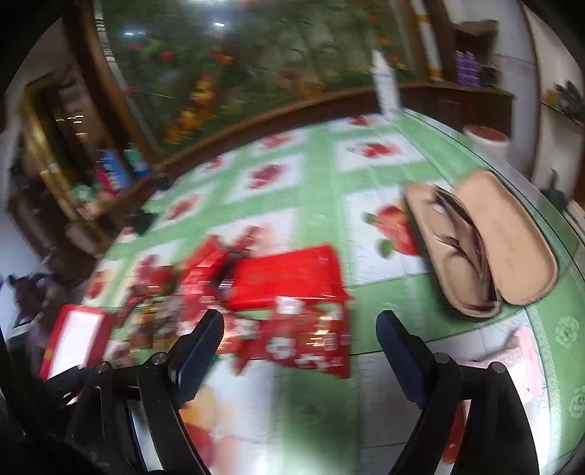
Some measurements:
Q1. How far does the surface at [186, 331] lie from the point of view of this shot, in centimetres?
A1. Maybe 17.1 cm.

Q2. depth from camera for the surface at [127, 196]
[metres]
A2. It's roughly 1.204 m from the lens.

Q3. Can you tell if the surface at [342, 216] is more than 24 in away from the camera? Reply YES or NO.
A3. NO.

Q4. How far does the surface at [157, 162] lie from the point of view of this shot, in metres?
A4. Somewhere near 1.252 m.

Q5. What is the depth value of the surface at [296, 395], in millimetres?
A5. About 134 mm from the camera.

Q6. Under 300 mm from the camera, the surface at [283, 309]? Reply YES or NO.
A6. YES.

